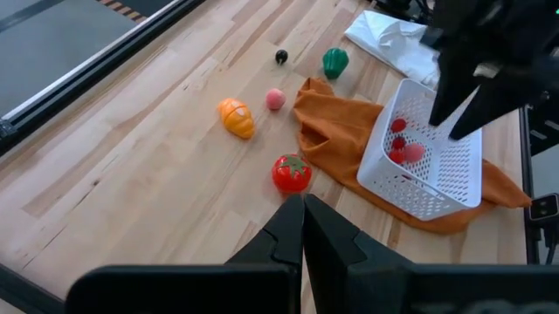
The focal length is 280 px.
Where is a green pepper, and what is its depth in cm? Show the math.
Pixel: (334, 59)
Opposite edges: (324, 72), (345, 51)
Span in pixels = √((345 - 324)² + (72 - 51)²) = 30 px
Physical span ≈ 5.3 cm
Depth = focal length · physical span / span in pixels = 280 · 5.3 / 30 = 49.5 cm
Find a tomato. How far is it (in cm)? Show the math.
Pixel: (292, 171)
Opposite edges: (272, 174), (311, 174)
Span in pixels = 311 - 272 = 39 px
Physical span ≈ 5.3 cm
Depth = focal length · physical span / span in pixels = 280 · 5.3 / 39 = 38.1 cm
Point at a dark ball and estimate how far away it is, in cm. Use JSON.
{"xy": [282, 53], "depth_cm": 52.8}
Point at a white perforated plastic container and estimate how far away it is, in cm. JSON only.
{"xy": [431, 187], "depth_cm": 35.1}
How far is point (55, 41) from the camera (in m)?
1.476
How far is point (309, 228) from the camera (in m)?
0.087
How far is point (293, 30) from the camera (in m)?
0.601
